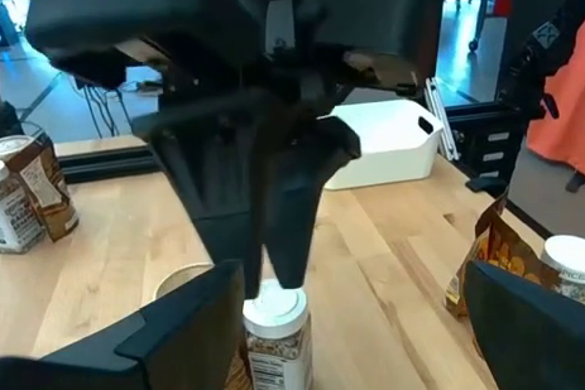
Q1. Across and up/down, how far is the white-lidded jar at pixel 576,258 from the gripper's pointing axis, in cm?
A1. 18.2 right, 8.0 down

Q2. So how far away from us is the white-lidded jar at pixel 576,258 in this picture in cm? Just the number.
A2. 30.3

